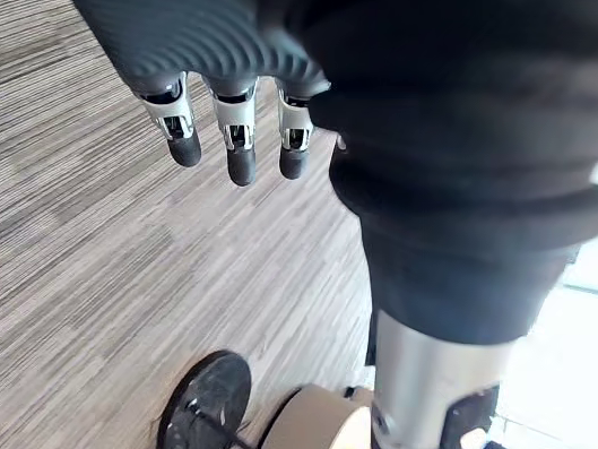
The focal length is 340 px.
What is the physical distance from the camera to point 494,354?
66 mm

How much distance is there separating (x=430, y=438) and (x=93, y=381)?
837mm

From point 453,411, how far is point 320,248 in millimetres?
1422

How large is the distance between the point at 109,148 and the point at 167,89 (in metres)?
0.634

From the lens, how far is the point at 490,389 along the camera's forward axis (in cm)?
7.1

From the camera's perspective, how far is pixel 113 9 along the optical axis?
73 millimetres

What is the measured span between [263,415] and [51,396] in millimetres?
859

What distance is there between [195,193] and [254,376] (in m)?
0.735

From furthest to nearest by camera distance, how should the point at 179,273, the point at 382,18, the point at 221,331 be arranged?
the point at 221,331
the point at 179,273
the point at 382,18

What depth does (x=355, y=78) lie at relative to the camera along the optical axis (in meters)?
0.070

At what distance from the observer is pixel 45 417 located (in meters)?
0.643

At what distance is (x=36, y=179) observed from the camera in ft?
1.831

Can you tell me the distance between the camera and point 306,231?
53.53 inches

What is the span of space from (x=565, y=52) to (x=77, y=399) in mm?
896

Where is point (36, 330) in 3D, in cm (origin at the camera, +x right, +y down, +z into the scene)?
(-47.6, 19.3, 60.3)

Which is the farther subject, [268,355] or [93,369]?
[268,355]

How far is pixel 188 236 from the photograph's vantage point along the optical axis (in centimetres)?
85.8

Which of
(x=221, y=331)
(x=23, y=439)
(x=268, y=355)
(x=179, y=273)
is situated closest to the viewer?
(x=23, y=439)

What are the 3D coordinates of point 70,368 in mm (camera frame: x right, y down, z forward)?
(-456, 287, 667)

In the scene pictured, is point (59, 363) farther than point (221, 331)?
No

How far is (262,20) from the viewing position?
0.073m

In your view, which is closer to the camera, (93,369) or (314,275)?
(93,369)

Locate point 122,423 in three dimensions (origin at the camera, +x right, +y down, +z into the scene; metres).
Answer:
(-0.415, 0.468, 0.795)
